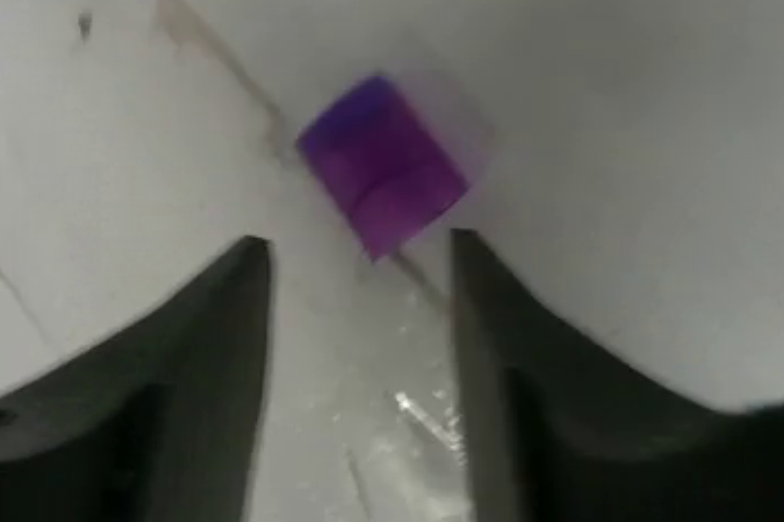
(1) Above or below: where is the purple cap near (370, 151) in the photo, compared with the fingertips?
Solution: above
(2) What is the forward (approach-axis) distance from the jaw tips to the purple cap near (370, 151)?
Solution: 3.1 cm
